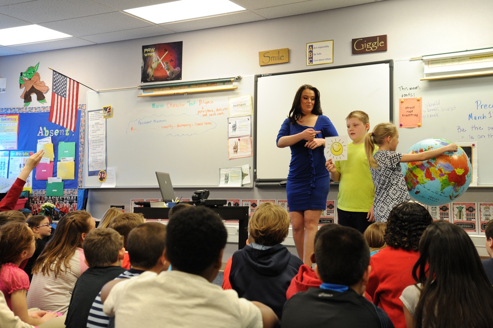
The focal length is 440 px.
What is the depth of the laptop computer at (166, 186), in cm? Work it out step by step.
Edges: (161, 172), (169, 201)
Actual size ≈ 32.2 cm
Size in the image = sqrt((169 - 161)^2 + (201 - 172)^2) = 30 px
Distance from the camera = focal length * actual size / size in the image = 440 * 32.2 / 30 = 472.3 cm
